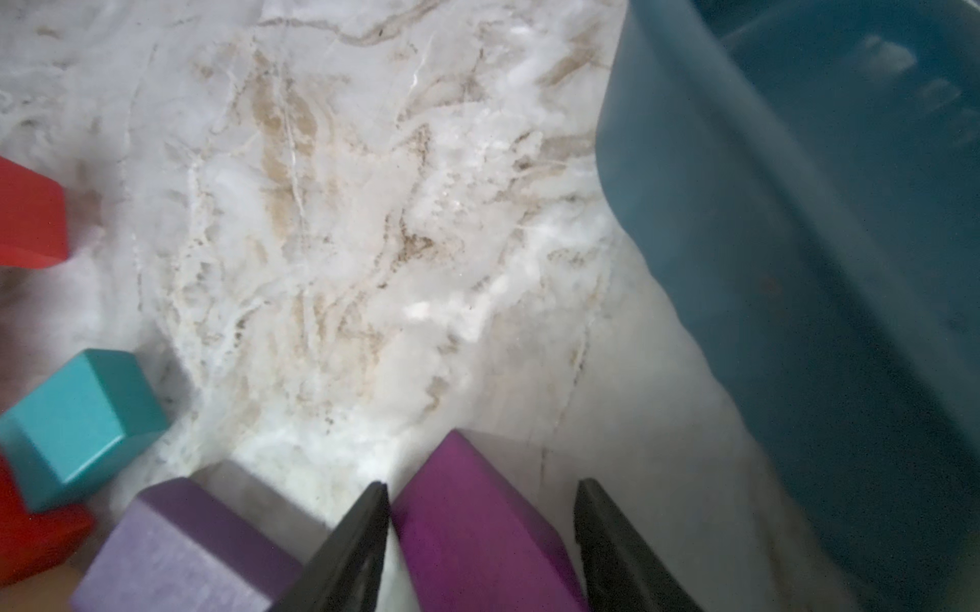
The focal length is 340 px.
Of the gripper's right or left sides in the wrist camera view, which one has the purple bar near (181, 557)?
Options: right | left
left
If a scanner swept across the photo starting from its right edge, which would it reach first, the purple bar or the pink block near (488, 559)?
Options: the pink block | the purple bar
the pink block
